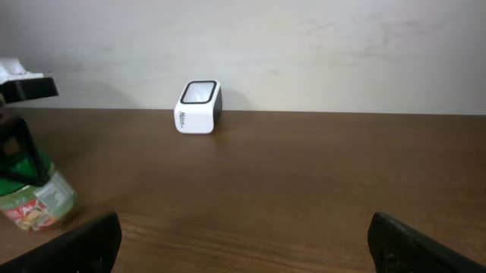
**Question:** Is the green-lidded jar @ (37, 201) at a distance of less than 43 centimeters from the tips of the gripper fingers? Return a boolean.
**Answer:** true

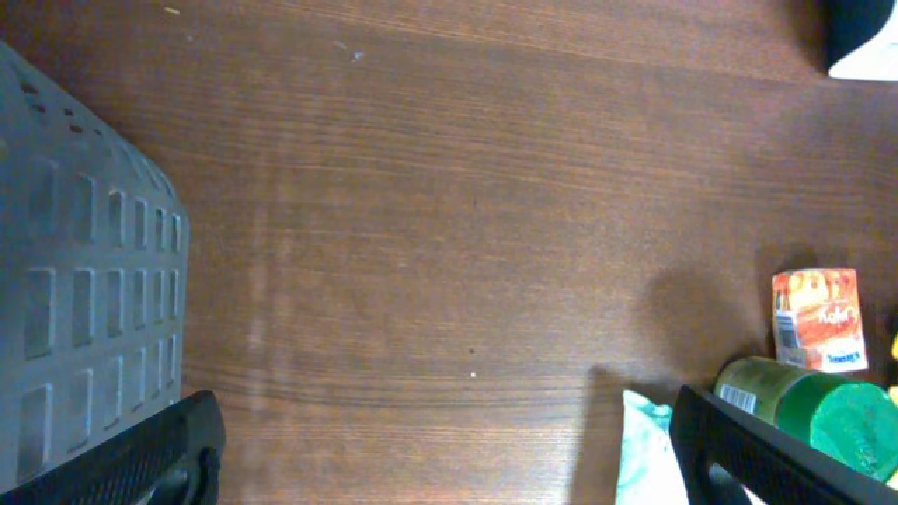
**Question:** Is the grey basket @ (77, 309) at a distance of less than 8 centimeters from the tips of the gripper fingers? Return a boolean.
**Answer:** false

